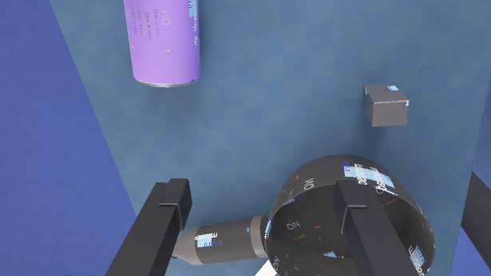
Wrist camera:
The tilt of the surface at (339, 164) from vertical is 6 deg.
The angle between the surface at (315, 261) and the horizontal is 81 deg.
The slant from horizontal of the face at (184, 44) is 59 deg.
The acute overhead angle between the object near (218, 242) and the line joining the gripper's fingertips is 20 deg.
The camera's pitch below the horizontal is 63 deg.
